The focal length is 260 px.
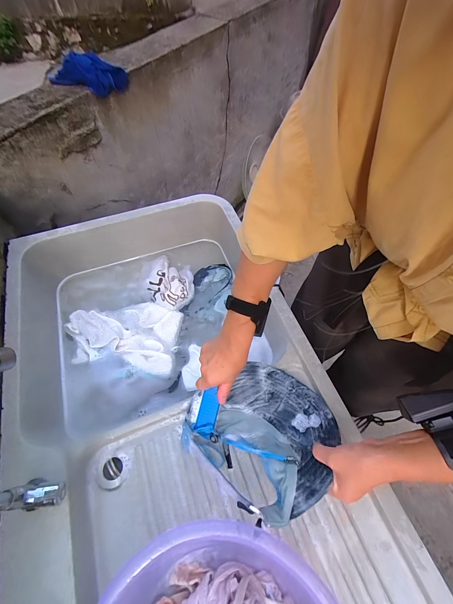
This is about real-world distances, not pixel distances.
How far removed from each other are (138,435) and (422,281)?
1.646 ft

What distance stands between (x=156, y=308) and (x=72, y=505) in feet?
1.418

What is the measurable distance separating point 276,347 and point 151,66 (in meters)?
1.065

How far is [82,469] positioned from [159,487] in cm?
14.6

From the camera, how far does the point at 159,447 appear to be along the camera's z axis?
1.561 feet

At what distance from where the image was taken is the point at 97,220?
0.704m

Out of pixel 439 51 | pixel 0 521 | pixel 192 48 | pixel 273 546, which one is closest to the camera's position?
pixel 439 51

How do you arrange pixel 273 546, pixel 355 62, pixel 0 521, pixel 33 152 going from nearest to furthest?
pixel 355 62, pixel 273 546, pixel 0 521, pixel 33 152

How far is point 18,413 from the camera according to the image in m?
0.464

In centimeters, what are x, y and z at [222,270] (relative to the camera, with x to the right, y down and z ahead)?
(-1.2, -9.3, 78.5)

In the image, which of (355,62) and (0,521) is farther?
(0,521)

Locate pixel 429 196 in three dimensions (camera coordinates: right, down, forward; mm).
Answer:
(160, -83, 207)

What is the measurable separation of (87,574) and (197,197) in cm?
79.9

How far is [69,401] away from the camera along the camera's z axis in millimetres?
586

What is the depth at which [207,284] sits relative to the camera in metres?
0.768

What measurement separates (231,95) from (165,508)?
168.3cm

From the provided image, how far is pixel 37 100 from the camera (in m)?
0.715

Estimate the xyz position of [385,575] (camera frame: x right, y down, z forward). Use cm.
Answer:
(22.5, 38.6, 36.9)

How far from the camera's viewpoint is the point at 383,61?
18.3cm

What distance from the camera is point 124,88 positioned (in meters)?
0.853

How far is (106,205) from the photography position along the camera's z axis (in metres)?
0.952

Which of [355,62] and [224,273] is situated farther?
[224,273]

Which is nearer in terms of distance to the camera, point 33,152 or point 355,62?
point 355,62
